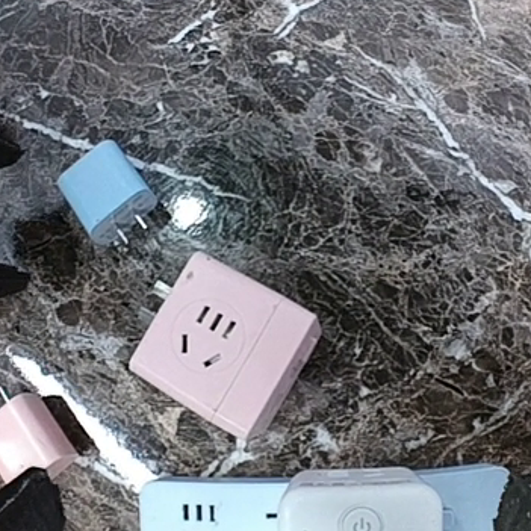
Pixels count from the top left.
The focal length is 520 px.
Input: If a plate must go to the right of both the light blue charger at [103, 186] and the plug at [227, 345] in the image, which one must it go beside, the plug or the light blue charger?
Output: The plug
Input: Is the power strip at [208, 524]'s pixel column index in the image lower than the light blue charger's?
Output: No
Input: Which is nearer to bumping into the bottom border of the picture: the light blue charger or the power strip?
Output: The power strip
Input: With scissors working up from the picture's bottom, which of the light blue charger or the power strip do they reach first?
Output: The power strip
